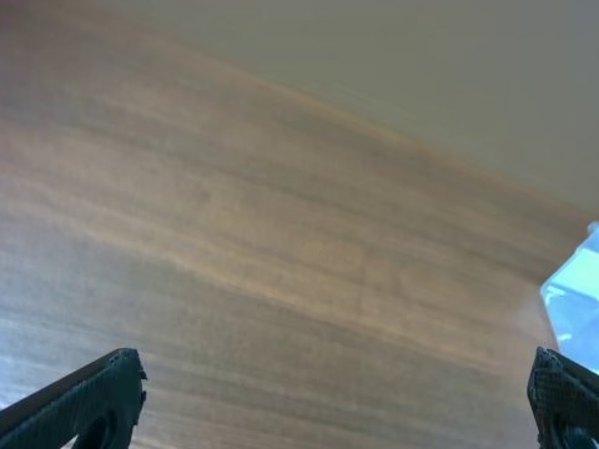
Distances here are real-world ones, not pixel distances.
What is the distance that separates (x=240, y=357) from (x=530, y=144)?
54.8cm

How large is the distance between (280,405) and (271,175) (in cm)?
24.9

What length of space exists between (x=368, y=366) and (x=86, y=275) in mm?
216

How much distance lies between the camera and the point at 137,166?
0.395 meters

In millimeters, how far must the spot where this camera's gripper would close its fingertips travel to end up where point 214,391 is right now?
195

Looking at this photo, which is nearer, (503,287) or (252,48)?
(503,287)

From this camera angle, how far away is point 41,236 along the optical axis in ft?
1.019

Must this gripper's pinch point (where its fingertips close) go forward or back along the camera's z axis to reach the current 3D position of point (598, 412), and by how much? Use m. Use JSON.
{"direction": "back", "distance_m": 0.029}

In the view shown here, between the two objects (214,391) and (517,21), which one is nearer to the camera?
(214,391)

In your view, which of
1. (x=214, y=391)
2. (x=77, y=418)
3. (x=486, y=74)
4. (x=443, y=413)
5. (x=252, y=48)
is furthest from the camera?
(x=252, y=48)

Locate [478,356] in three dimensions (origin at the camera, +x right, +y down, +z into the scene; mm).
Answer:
(162, 119, 350)

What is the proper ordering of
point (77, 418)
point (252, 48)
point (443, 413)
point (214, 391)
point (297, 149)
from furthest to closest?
point (252, 48) → point (297, 149) → point (443, 413) → point (214, 391) → point (77, 418)

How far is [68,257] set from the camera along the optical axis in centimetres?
30.4

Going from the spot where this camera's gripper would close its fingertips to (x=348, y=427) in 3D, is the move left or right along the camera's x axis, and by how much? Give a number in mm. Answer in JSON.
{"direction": "right", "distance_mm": 26}

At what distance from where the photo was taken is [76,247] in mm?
312

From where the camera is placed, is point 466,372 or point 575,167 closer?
point 466,372

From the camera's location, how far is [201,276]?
32.6 centimetres

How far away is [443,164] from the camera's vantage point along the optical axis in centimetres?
59.6

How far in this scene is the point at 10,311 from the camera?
0.266m

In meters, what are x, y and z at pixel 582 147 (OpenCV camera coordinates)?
(0.435, -0.119, 0.581)

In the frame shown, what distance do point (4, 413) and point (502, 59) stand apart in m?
0.612

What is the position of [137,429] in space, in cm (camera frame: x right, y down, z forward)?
(-9.1, 11.7, 23.8)

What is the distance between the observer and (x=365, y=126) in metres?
0.600

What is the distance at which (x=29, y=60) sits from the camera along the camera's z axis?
0.462m

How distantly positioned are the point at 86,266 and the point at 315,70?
0.417m

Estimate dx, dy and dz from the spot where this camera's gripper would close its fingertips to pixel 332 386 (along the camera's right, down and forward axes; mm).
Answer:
(16, 83, 196)

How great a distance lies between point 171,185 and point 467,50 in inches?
16.52
